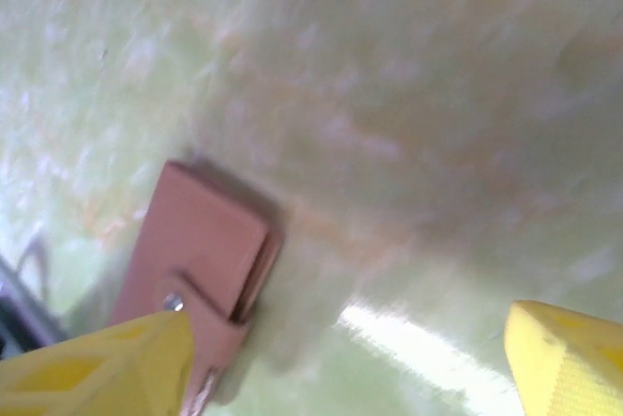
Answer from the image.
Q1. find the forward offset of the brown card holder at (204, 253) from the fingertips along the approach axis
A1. 3.5 inches

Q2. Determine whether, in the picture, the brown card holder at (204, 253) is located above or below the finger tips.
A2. Above

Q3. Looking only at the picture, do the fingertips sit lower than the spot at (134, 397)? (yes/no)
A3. No

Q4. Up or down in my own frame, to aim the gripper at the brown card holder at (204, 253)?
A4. Down

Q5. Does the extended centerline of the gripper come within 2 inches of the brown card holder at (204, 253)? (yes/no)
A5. No

